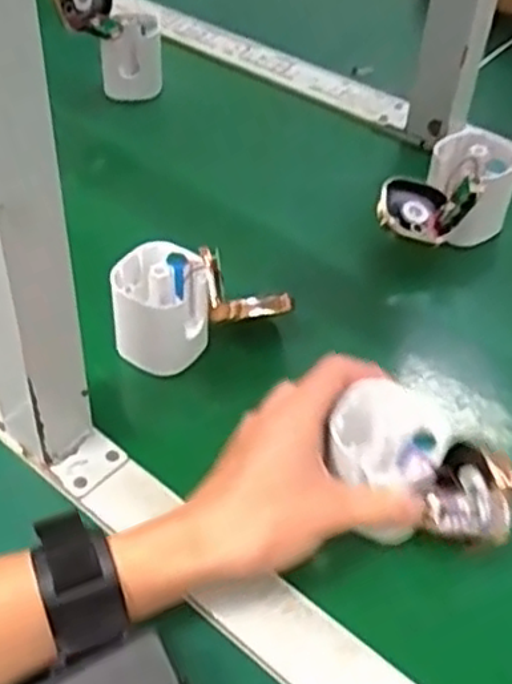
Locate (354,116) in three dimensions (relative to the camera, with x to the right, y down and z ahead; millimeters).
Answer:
(89, -207, 772)

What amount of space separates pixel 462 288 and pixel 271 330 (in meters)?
0.152

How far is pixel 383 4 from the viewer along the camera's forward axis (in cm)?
114.6

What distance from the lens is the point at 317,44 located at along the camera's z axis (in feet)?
3.909

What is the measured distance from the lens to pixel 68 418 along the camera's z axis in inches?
18.78

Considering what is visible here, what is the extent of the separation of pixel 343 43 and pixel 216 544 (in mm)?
963

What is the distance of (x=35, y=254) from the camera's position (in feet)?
1.213

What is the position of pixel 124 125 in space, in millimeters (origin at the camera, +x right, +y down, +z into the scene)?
(-127, -208, 786)

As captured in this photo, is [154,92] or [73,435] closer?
[73,435]

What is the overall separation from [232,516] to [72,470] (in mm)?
125

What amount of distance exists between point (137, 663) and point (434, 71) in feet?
1.736

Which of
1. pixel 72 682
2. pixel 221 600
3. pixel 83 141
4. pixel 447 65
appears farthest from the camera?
pixel 83 141

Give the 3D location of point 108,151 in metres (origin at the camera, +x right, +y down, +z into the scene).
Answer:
(-0.142, -0.183, 0.783)

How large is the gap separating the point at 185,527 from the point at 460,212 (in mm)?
327

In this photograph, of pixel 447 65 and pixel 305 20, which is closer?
pixel 447 65

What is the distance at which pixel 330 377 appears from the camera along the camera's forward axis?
0.447 metres

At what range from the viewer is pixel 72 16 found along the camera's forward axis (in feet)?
2.428

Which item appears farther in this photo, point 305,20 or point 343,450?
point 305,20

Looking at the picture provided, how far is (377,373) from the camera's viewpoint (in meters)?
0.459

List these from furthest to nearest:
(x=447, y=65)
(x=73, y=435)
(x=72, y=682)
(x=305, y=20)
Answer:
(x=305, y=20)
(x=447, y=65)
(x=73, y=435)
(x=72, y=682)

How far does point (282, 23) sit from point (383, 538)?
0.903 metres

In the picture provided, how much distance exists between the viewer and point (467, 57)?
0.674 meters

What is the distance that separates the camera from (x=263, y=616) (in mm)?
415
